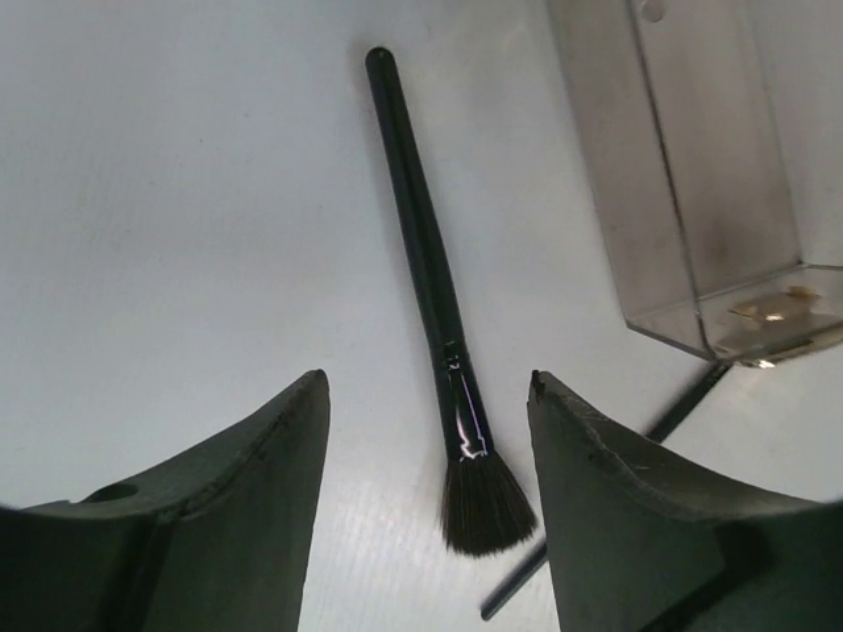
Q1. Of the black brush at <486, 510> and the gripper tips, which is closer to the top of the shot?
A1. The gripper tips are nearer the top of the shot than the black brush at <486, 510>.

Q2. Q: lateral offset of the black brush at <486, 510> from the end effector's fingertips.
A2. Approximately 2.2 centimeters to the right.

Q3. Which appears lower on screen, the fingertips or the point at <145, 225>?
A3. In the photo, the fingertips appear lower than the point at <145, 225>.

